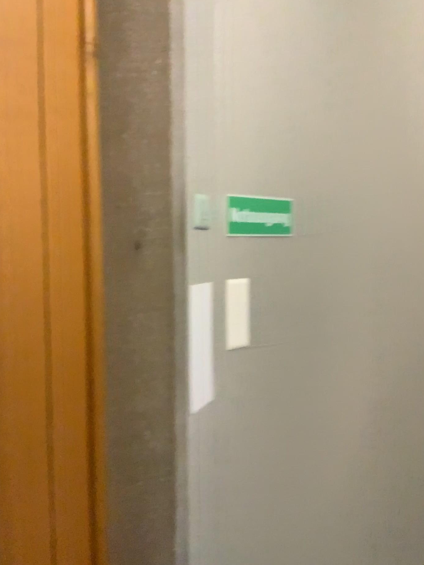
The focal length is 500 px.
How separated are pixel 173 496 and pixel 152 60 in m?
0.99

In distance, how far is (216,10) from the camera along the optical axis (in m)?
1.26

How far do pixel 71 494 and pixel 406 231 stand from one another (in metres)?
1.41

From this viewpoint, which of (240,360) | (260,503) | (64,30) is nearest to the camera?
(64,30)

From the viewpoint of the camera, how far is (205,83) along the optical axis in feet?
4.17

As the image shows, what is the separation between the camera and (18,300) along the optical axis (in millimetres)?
938

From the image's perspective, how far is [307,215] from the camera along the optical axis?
1.67m

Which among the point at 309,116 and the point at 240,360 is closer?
the point at 240,360

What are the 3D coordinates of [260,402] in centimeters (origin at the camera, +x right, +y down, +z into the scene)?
(15, 38, 158)

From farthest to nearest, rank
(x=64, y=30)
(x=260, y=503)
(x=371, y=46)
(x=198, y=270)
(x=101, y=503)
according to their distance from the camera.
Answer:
1. (x=371, y=46)
2. (x=260, y=503)
3. (x=198, y=270)
4. (x=101, y=503)
5. (x=64, y=30)

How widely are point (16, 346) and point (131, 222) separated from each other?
35cm

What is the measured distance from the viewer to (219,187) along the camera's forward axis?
139cm

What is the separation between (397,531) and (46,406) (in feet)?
5.33

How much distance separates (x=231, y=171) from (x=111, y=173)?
0.43m

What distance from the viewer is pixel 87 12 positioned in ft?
3.44

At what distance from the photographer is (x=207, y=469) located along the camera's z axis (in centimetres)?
138

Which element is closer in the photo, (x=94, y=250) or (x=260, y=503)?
(x=94, y=250)

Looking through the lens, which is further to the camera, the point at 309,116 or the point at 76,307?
the point at 309,116

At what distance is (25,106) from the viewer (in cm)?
92

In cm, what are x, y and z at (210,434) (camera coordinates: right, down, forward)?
(-1, 42, 140)

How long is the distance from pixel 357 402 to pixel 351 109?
1078 millimetres

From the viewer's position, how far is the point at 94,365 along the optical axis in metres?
1.12

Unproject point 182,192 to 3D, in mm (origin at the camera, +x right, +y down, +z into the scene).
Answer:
(-64, -196, 1075)
